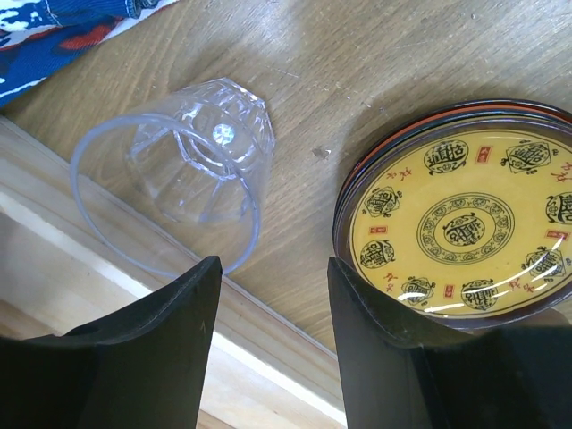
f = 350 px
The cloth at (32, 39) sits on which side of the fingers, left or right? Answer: Left, I think.
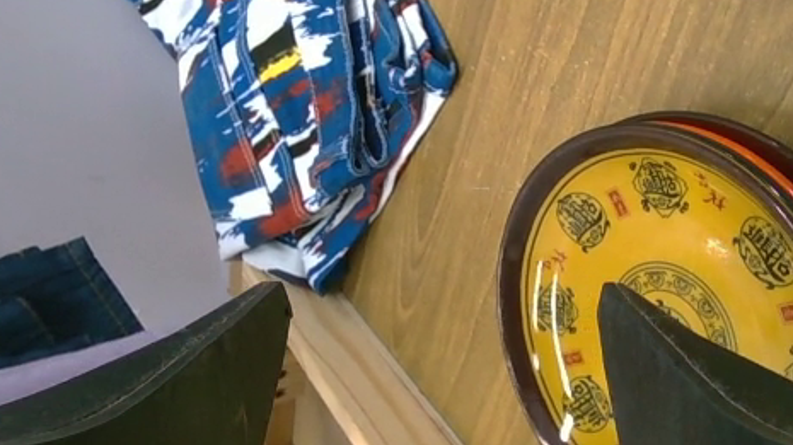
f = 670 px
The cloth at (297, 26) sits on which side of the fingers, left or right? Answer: Left, I think.
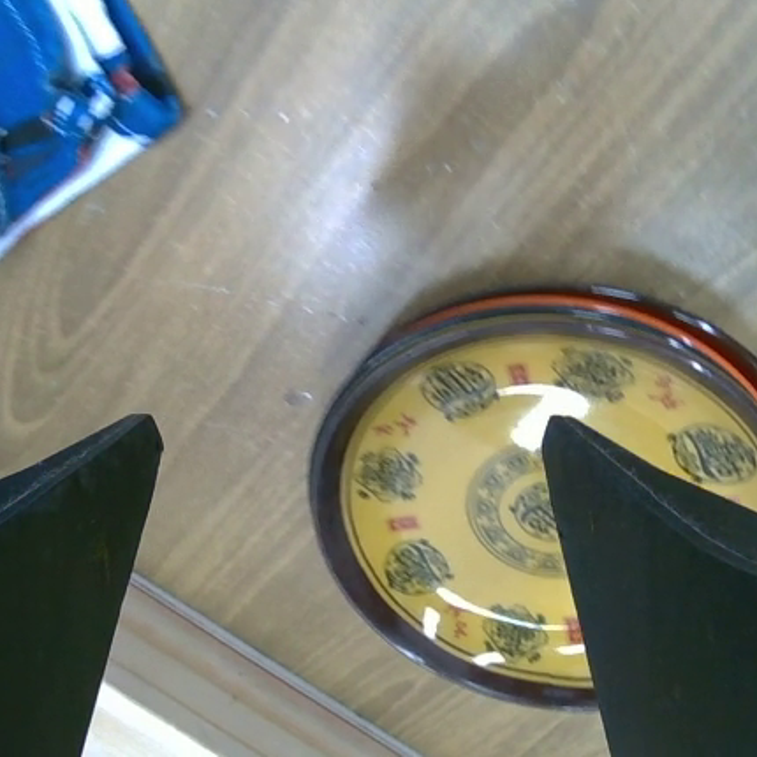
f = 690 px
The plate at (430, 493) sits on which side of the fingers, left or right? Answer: Right, I think.
